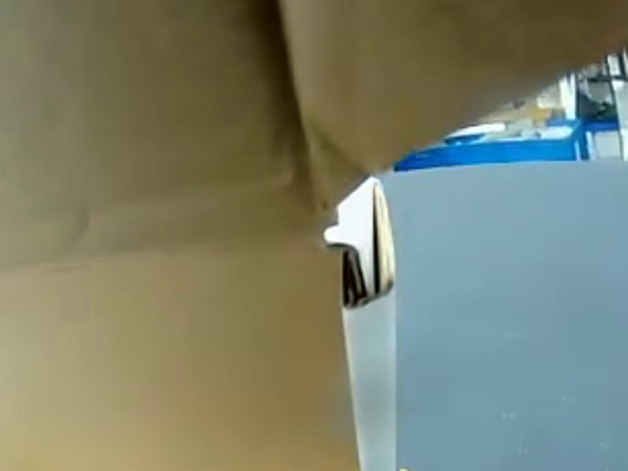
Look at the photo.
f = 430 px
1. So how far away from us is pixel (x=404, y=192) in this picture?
55.4 centimeters
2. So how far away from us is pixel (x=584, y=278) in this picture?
26.1 centimeters
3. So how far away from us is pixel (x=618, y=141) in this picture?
199.9 centimeters
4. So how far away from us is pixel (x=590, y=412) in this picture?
17.0 centimeters
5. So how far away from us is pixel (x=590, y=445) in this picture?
15.4 centimeters
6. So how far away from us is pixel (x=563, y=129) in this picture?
199.3 centimeters
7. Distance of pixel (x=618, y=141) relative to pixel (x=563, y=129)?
40.6 centimeters
